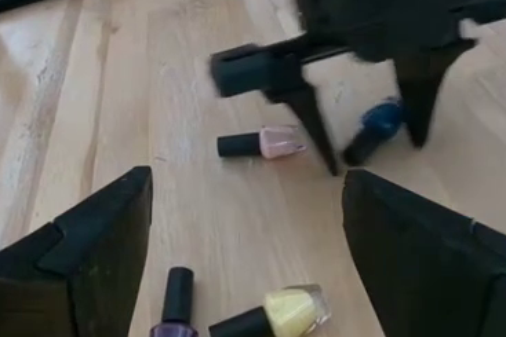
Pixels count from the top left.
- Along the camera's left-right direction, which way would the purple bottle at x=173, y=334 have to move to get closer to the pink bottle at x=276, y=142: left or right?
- Right
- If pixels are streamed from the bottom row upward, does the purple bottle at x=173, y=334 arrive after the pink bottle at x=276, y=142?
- No
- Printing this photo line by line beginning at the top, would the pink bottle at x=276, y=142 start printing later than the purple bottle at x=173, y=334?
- No
